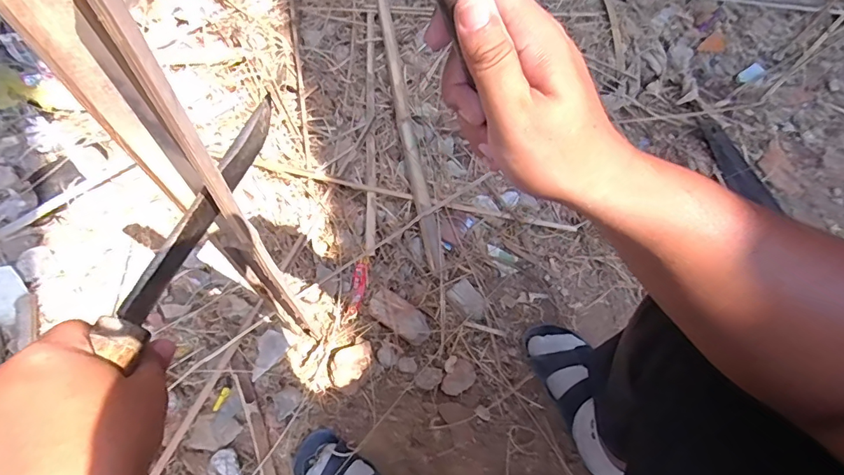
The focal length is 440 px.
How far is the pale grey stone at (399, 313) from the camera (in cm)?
74.1
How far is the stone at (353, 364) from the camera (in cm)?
72.5
